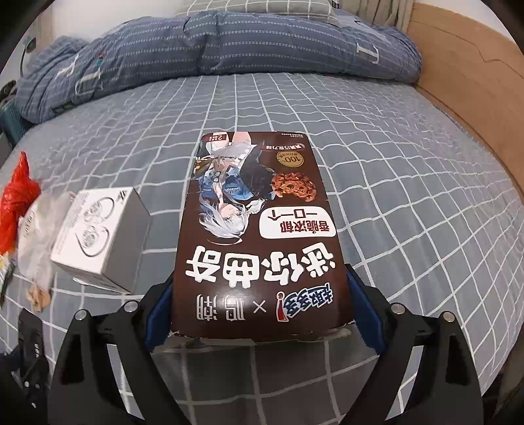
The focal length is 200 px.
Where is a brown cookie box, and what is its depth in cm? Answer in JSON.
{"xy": [258, 229], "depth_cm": 10.6}
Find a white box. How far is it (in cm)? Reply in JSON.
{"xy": [98, 235], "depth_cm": 10.0}
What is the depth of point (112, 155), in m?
0.220
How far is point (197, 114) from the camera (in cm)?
30.0
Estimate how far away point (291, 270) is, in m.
0.093
